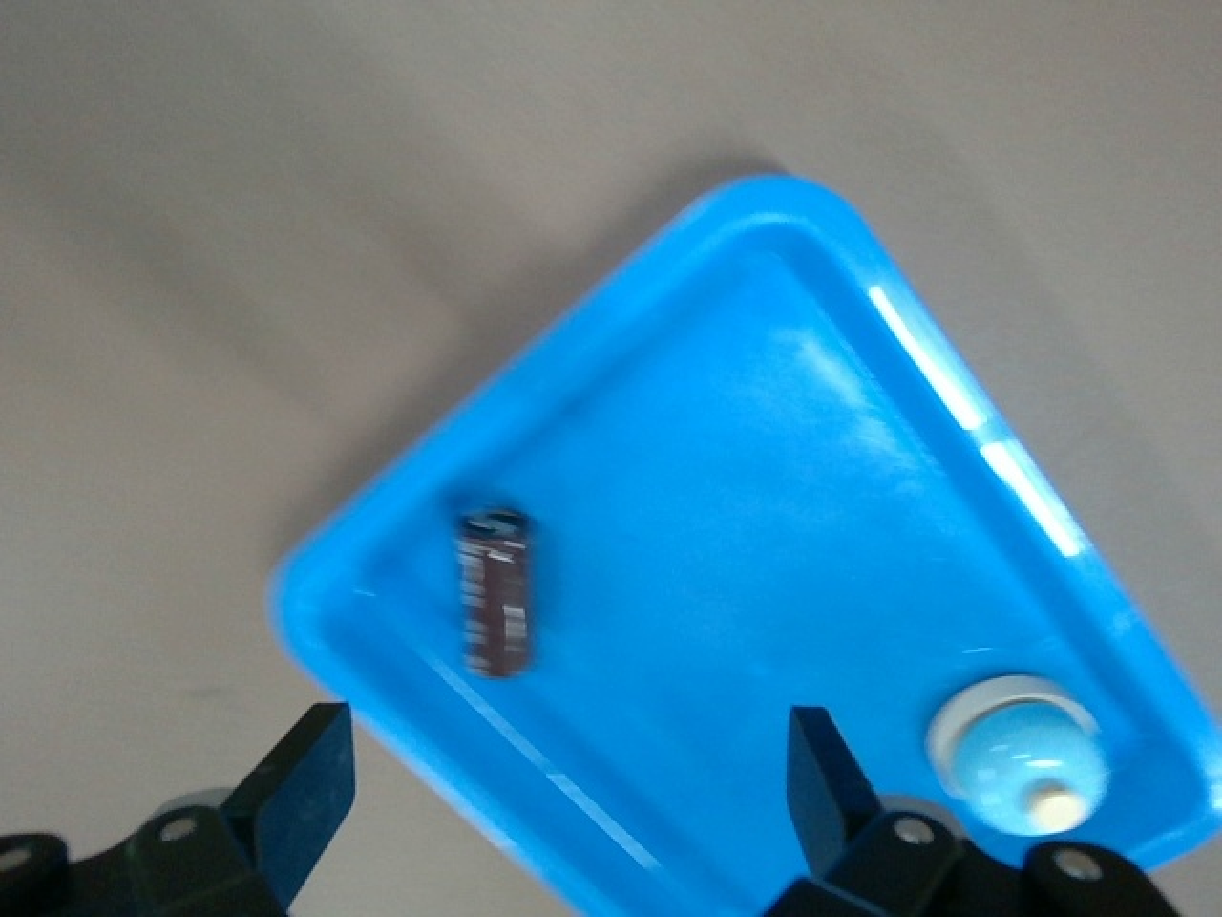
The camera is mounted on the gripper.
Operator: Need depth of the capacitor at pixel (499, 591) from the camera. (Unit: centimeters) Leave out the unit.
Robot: 28
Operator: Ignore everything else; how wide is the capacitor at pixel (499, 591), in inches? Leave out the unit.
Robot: 1
